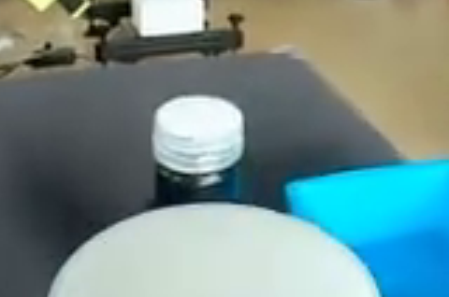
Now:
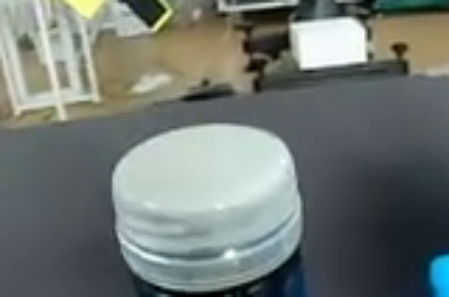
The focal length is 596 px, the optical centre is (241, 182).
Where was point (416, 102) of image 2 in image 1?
[262, 76]
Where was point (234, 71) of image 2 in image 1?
[75, 35]
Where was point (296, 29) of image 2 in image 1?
out of view
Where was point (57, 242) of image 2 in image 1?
out of view
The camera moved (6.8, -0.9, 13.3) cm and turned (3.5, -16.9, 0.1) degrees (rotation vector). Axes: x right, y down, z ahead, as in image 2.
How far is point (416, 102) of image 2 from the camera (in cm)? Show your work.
Match in image 1: (262, 76)
Lens distortion: too large to triangulate
Estimated depth ~ 62.3 cm
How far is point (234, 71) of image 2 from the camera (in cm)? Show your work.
Match in image 1: (75, 35)
Lens distortion: too large to triangulate
Estimated depth ~ 301.4 cm
